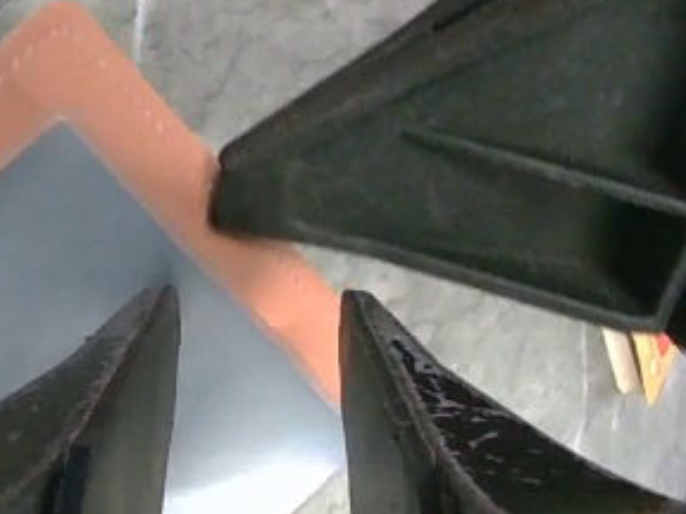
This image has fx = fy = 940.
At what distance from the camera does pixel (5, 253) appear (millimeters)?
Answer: Approx. 145 mm
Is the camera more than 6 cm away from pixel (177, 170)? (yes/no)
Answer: Yes
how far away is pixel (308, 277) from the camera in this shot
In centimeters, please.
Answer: Approx. 17.8 cm
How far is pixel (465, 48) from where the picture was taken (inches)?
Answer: Approx. 5.8 in
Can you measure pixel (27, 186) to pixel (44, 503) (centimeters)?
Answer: Approx. 8.4 cm
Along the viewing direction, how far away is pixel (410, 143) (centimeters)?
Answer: Approx. 15.7 cm
